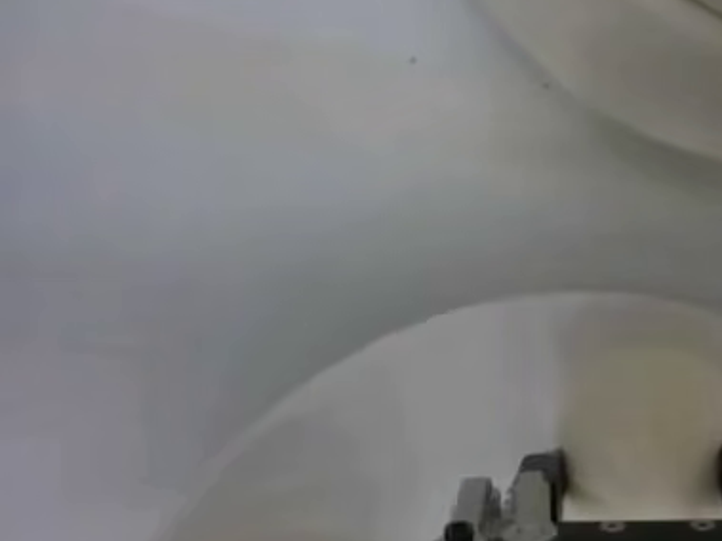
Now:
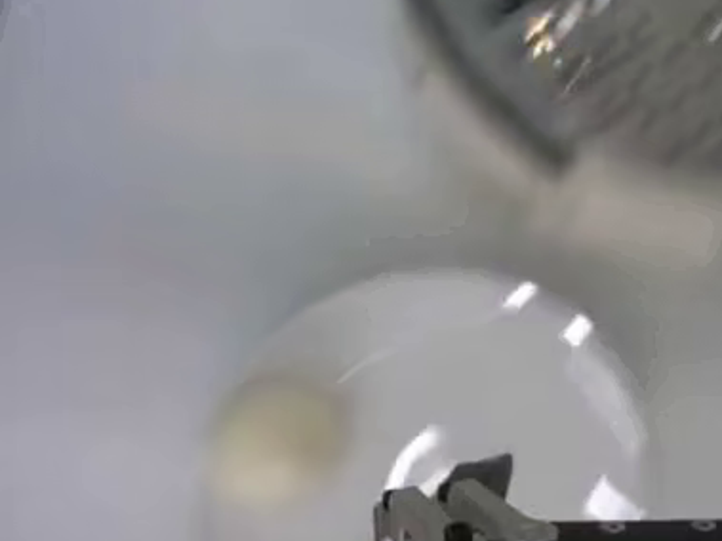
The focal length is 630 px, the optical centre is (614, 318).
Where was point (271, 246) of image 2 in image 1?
[220, 290]
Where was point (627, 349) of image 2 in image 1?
out of view
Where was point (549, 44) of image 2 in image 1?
out of view
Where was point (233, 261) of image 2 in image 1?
[151, 327]
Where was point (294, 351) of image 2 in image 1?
[266, 492]
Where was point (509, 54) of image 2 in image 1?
out of view
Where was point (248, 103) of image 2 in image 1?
[159, 31]
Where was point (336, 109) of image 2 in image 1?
[319, 25]
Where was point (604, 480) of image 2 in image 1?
out of view
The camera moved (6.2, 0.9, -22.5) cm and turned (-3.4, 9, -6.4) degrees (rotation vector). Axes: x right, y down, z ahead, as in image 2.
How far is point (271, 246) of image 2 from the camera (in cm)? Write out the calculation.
In image 1: (220, 290)
Lens distortion: small
With the camera's turn undone = (220, 290) rotated by (3.4, -9, 6.4) degrees = (71, 191)
Disparity in x = 71 - 271 = -200 px
Pixels from centre = 71 - 614 = -543 px
Depth = (focal length × move right - pixels from centre × move ahead) / disparity = (630 × 6.2 - (-543) × (-22.5)) / (-200) = (3906 - 12217.5) / (-200) = -8311.5 / (-200) = 41.6 cm
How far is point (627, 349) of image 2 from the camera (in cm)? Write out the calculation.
In image 1: out of view, so can't triangulate
Depth by eye ≈ 51.4 cm
